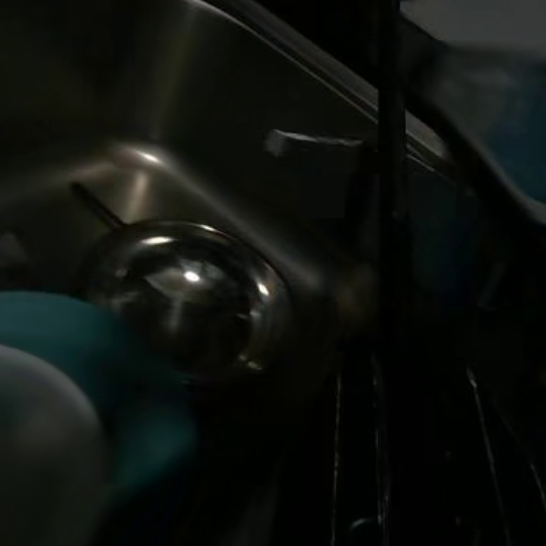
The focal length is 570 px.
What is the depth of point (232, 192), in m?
0.577
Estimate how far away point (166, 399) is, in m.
0.353
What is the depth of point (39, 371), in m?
0.313
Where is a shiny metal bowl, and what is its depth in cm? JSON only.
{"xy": [185, 292], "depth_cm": 46.2}
